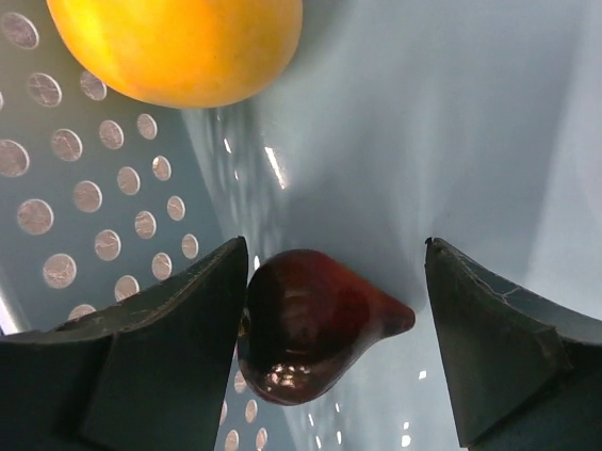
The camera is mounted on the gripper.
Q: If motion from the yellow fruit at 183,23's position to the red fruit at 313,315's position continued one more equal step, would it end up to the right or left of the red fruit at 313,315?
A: Right
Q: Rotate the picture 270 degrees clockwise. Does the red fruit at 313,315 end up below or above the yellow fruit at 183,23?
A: Above
